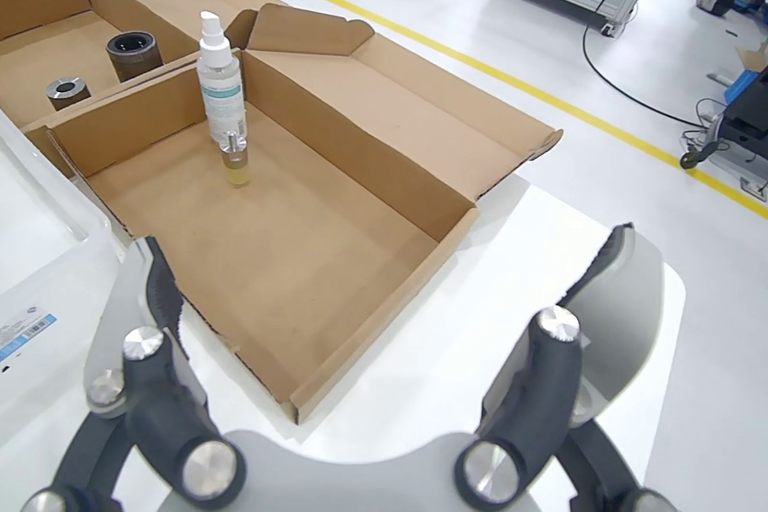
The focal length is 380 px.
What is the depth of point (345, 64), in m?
0.532
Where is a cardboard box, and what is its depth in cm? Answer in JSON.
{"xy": [371, 154], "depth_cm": 38.2}
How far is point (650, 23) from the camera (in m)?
2.756
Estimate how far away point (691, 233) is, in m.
1.346
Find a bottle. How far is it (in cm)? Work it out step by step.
Position in the image: (218, 64)
Opposite edges: (209, 12), (238, 186)
Span in the image = √((238 − 209)² + (186 − 12)²) = 176 px
True span ≈ 16.2 cm
Distance = focal length × true span ÷ span in the image = 380 × 16.2 ÷ 176 = 35.0 cm
